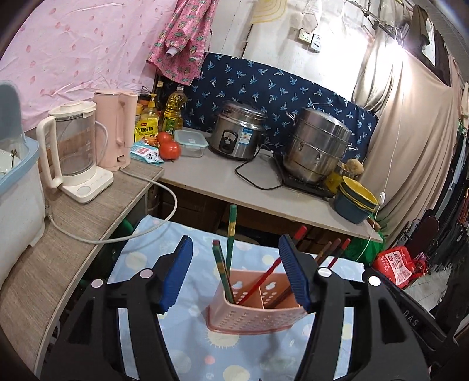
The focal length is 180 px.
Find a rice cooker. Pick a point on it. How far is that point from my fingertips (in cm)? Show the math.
Where the fingertips would meet: at (234, 237), depth ≈ 13.1 cm
Rice cooker: at (237, 132), depth ≈ 78.0 cm
Ahead = object depth - fingertip depth = 78.0 - 13.1 = 64.9 cm
Right of the fingertips ≈ 1.4 cm
Down from the fingertips ≈ -29.4 cm
Straight-line distance = sqrt(ahead^2 + right^2 + down^2) = sqrt(64.9^2 + 1.4^2 + (-29.4)^2) = 71.3 cm
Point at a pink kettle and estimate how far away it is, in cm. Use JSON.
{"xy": [116, 129], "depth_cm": 40.3}
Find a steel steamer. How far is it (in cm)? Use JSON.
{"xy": [317, 146], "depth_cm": 70.3}
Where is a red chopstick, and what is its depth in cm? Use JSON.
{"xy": [264, 277], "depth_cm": 24.5}
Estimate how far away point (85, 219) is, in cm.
29.6
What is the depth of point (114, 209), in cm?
35.7
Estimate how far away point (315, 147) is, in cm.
70.1
